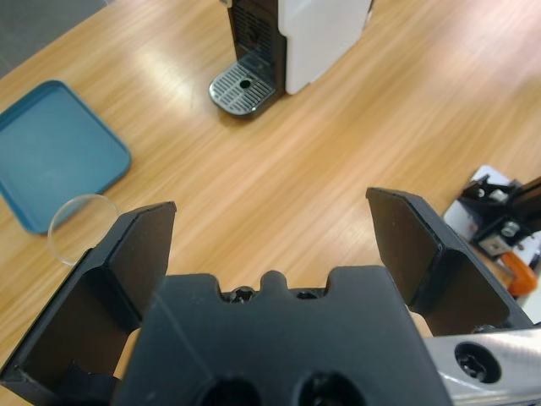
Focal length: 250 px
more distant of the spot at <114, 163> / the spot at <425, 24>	spot at <425, 24>
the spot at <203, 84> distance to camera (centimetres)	39.8
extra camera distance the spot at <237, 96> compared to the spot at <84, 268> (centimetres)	28.5
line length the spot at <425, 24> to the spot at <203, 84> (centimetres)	39.8
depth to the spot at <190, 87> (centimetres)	39.7
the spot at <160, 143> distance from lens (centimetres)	36.7
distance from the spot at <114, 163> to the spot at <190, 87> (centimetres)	16.5
